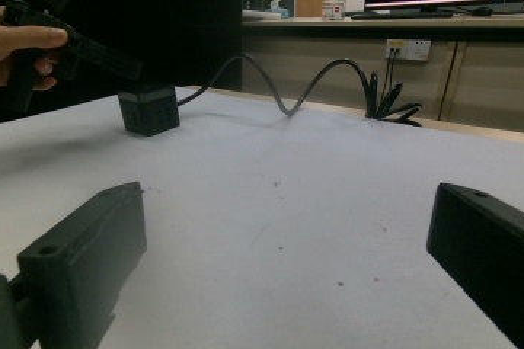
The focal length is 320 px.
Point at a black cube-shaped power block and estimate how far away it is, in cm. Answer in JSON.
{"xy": [149, 106], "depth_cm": 39.9}
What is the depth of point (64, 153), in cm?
37.4
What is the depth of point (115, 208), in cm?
7.7
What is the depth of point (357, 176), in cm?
29.7
